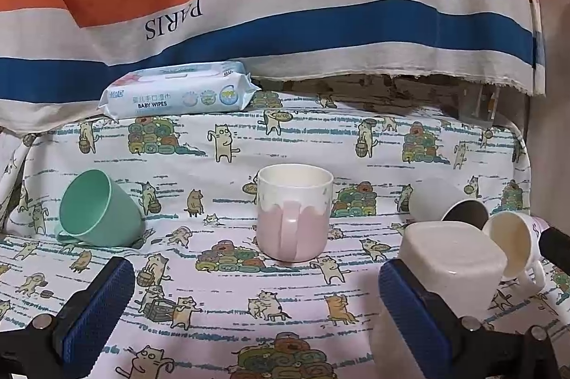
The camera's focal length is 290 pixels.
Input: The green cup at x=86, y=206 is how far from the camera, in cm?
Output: around 33.9 cm
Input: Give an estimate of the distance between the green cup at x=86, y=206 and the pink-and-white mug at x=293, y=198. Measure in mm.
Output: around 269 mm
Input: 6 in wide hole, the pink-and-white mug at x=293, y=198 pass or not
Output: yes
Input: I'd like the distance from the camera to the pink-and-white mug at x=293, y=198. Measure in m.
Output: around 0.278 m
